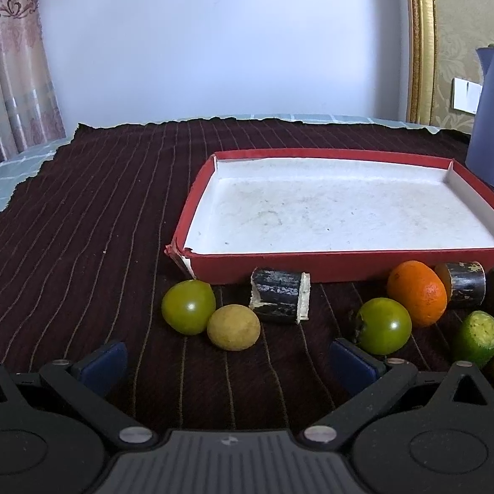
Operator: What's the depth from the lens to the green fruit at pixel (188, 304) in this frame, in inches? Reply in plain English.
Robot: The depth of the green fruit at pixel (188, 304) is 7.2 in.
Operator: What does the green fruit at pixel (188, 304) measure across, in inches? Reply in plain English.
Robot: Measured across, the green fruit at pixel (188, 304) comes to 1.2 in.
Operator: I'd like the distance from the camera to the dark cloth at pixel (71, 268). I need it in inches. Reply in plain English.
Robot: From the lens, the dark cloth at pixel (71, 268) is about 10.0 in away.
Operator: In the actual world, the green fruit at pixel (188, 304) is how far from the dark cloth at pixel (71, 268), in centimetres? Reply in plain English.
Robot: The actual distance between the green fruit at pixel (188, 304) and the dark cloth at pixel (71, 268) is close to 13.8 cm.
